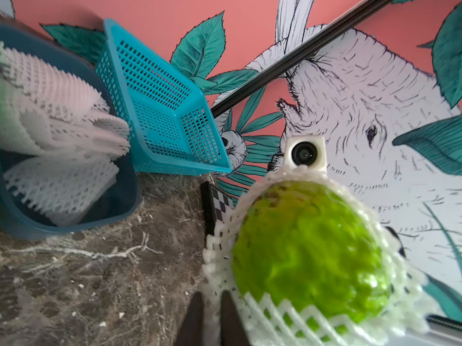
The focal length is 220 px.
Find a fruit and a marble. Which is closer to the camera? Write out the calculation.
Fruit: pixel (308, 256), depth ≈ 8.7 cm
Marble: pixel (45, 309), depth ≈ 23.5 cm
Depths: 8.7 < 23.5
Answer: fruit
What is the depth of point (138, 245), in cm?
37.3
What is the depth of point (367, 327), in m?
0.086
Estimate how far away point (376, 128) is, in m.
0.607
